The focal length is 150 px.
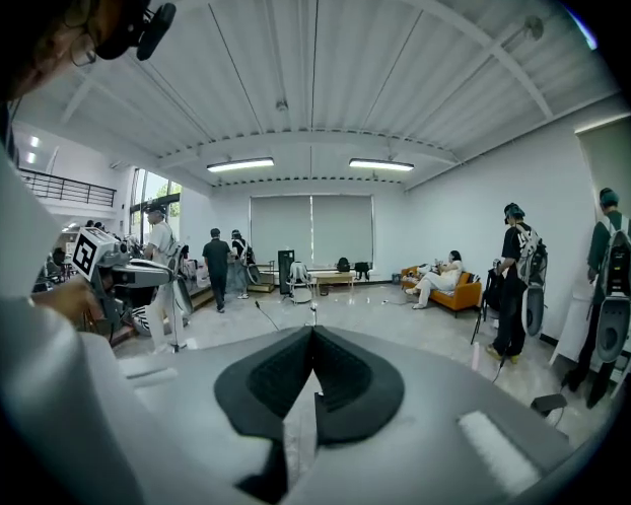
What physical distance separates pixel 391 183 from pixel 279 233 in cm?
371.0

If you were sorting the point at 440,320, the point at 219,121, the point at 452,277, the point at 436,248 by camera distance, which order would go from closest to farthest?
the point at 219,121
the point at 440,320
the point at 452,277
the point at 436,248

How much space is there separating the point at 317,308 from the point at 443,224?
11.042ft

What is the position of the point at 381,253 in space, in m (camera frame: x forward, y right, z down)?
(4.399, 1.989, 0.018)

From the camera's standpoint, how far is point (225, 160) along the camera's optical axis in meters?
2.614

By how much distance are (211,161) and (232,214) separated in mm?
1804

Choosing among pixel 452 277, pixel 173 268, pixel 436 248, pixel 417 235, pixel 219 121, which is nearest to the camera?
pixel 173 268

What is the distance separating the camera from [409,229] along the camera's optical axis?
4.187 metres

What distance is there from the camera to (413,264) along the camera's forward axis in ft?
13.276

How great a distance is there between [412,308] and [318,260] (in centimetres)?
272.9

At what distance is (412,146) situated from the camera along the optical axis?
81.24 inches

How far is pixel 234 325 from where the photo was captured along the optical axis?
7.210 feet

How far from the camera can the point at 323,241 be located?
4428mm

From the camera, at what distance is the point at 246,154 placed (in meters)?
2.539

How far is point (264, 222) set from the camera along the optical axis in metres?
4.305

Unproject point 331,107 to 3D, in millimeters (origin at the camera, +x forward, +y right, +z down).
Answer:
(1522, 208, -1844)

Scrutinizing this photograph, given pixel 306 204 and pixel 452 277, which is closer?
pixel 452 277

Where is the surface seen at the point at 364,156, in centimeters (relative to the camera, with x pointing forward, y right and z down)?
(279.1, 102.0, -197.5)

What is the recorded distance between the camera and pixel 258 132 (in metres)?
1.932

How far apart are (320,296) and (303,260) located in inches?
49.75

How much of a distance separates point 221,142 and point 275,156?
1.077 metres

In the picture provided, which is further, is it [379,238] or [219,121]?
[379,238]

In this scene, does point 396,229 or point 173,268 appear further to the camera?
point 396,229
